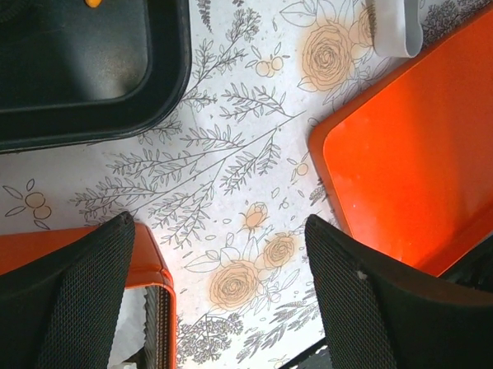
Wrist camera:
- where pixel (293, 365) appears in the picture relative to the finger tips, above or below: Below.
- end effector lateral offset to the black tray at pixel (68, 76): 0.077 meters to the left.
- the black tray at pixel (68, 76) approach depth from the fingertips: 0.070 meters.
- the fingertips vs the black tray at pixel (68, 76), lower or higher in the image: Lower.
